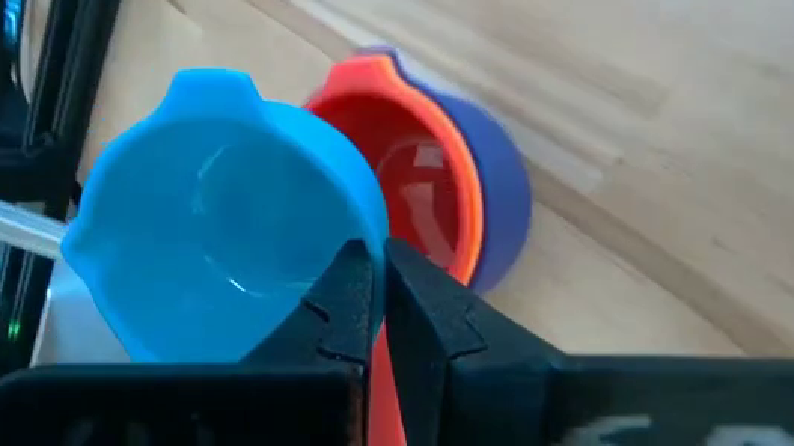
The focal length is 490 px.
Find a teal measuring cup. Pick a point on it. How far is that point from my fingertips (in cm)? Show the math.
Where the fingertips would meet: at (379, 259), depth ≈ 10.9 cm
Teal measuring cup: at (229, 196), depth ≈ 13.3 cm
Forward = object depth − fingertip depth = 13.3 − 10.9 = 2.4 cm
Right of the fingertips ≈ -3.8 cm
Down from the fingertips ≈ -1.3 cm
Straight-line distance = √(forward² + right² + down²) = √(2.4² + (-3.8)² + (-1.3)²) = 4.7 cm
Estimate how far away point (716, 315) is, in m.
0.142
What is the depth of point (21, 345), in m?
0.504
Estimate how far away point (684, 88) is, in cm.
14.4
